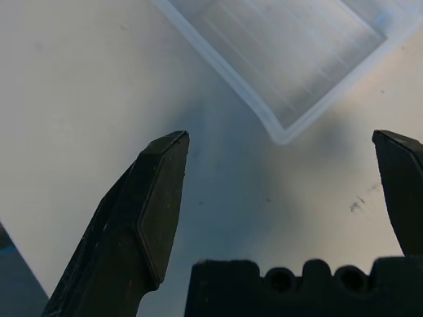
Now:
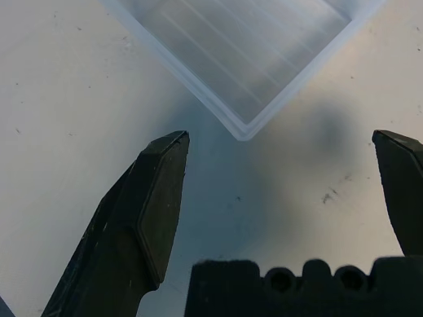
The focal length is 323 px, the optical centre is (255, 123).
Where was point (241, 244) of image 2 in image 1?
[271, 243]
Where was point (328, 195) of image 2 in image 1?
[355, 204]
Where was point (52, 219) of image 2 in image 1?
[92, 208]
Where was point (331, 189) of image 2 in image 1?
[357, 197]
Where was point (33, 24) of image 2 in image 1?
[83, 22]
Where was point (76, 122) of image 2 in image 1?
[119, 117]
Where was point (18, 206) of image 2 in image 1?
[61, 193]
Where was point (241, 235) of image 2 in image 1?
[271, 236]
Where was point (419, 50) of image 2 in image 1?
out of view
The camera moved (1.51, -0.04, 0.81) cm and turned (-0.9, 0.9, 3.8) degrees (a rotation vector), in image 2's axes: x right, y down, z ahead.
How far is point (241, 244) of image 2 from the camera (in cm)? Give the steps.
Match in image 1: (271, 243)
Lens distortion: small
Corrected for the turn = (271, 243) rotated by (0.9, -0.9, -3.8) degrees = (274, 236)
Disparity in x = 274 - 241 = 33 px
Pixels from centre = 274 - 255 = 19 px
Depth = (focal length * move right - pixels from centre * move ahead) / disparity = (323 * 1.51 - 19 * 0.81) / 33 = (487.73 - 15.39) / 33 = 472.34 / 33 = 14.3 cm
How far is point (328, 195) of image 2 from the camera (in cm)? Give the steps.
Match in image 1: (355, 204)
Lens distortion: small
Corrected for the turn = (355, 204) rotated by (0.9, -0.9, -3.8) degrees = (354, 192)
Disparity in x = 354 - 328 = 26 px
Pixels from centre = 354 - 255 = 99 px
Depth = (focal length * move right - pixels from centre * move ahead) / disparity = (323 * 1.51 - 99 * 0.81) / 26 = (487.73 - 80.19) / 26 = 407.54 / 26 = 15.7 cm
